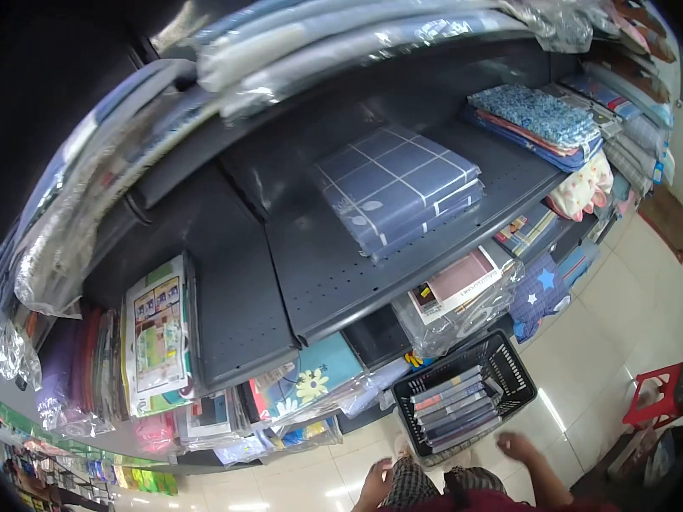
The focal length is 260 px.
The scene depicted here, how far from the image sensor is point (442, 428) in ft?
2.124

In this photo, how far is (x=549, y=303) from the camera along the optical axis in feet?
2.377

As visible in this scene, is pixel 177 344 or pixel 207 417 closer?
pixel 177 344

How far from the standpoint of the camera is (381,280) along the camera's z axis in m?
0.422

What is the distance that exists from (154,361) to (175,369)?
0.083 metres

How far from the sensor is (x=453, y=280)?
1.764 feet

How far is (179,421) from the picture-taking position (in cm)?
61.5

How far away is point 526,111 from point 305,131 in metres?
0.588

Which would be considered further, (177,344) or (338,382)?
(338,382)

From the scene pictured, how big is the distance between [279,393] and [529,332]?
876 mm

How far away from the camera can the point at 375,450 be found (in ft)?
3.366

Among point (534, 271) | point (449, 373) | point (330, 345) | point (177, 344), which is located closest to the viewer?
point (177, 344)

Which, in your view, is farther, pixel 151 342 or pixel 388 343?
pixel 388 343

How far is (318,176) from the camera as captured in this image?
20.61 inches

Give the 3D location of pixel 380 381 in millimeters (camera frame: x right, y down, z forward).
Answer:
(142, 449, 854)

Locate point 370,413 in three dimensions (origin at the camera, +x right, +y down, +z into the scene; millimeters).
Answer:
(144, 759, 1090)

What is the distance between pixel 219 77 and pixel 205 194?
690 mm

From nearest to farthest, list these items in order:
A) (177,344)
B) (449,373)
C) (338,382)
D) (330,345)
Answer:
(177,344), (338,382), (330,345), (449,373)

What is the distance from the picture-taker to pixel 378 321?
2.396 feet

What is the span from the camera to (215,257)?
622 millimetres

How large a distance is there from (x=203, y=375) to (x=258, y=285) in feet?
0.722

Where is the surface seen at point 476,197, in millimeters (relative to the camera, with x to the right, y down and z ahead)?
(250, -107, 427)

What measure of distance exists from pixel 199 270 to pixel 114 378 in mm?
432
